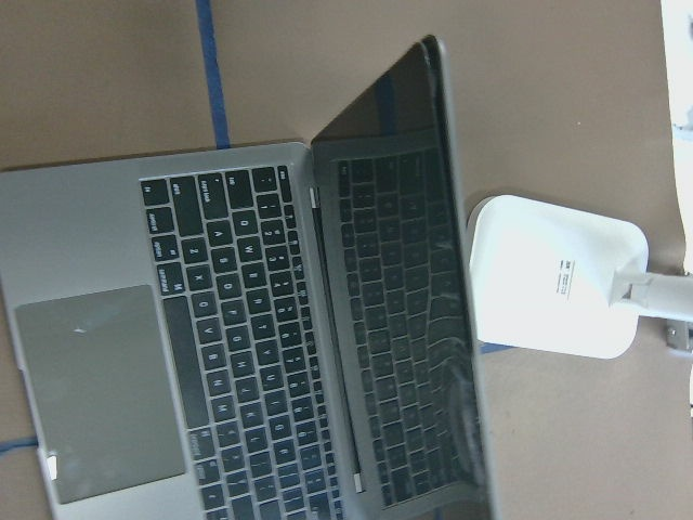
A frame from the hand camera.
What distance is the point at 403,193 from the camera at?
Roughly 22.3 cm.

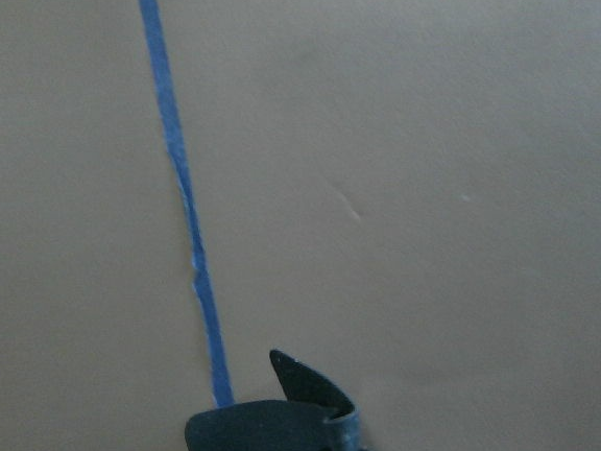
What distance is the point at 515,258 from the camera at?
Roughly 19.1 cm.

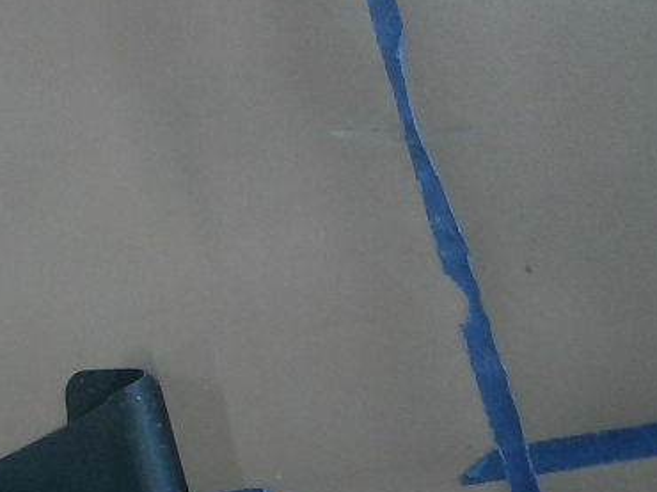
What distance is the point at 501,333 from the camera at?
Roughly 27.4 cm.

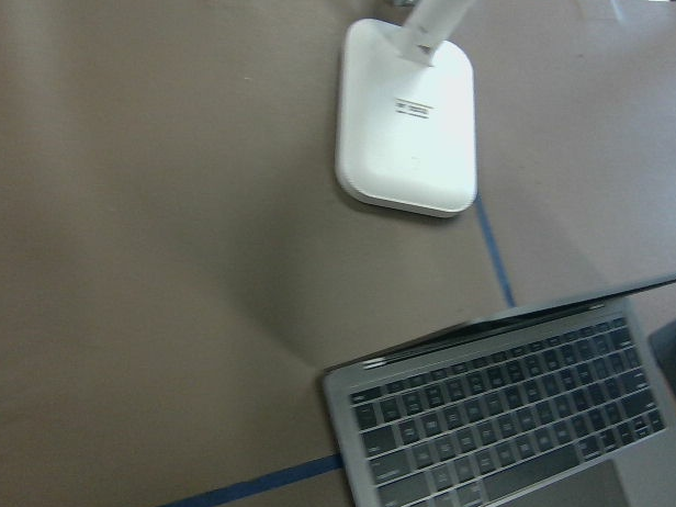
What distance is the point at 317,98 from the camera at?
Roughly 43.1 cm.

